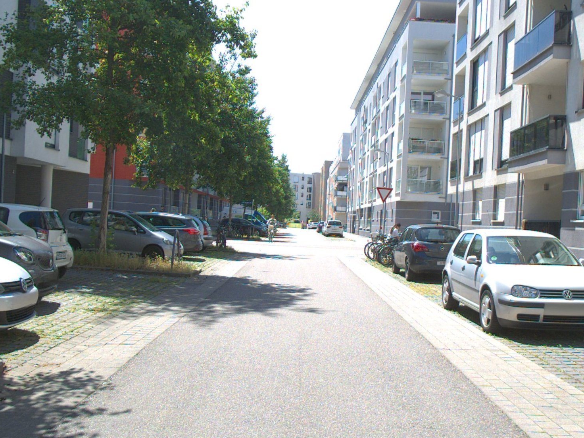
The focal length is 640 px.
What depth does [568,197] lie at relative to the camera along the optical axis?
58.1 feet

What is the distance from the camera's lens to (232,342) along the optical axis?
7.80m

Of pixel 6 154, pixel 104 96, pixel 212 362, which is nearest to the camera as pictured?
pixel 212 362

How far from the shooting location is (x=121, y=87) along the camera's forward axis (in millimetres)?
18454

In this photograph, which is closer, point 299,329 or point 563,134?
point 299,329

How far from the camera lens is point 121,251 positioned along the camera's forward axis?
19319mm

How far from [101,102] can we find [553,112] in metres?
14.4

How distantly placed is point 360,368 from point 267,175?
44.8 m

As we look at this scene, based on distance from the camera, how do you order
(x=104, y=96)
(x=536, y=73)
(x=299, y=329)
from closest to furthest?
(x=299, y=329) < (x=104, y=96) < (x=536, y=73)

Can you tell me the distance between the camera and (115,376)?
6124 millimetres

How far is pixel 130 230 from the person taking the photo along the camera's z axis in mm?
19302

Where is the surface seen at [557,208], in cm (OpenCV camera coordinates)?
(891, -34, 2115)

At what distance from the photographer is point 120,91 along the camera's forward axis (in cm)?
1801

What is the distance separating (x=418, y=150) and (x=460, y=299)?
3714 centimetres

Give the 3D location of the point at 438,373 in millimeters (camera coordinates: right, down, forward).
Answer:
(1459, 1468, 6316)

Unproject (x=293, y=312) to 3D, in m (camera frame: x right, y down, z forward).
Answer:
(0.02, 1.47, 10.55)

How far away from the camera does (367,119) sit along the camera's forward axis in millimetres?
73319

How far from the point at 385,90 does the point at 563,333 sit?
2040 inches

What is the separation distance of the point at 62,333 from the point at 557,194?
1772 centimetres

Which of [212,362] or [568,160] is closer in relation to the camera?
[212,362]

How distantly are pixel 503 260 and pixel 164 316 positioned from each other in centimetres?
571

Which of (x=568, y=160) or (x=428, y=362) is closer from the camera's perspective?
(x=428, y=362)

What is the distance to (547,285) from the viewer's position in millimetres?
8442
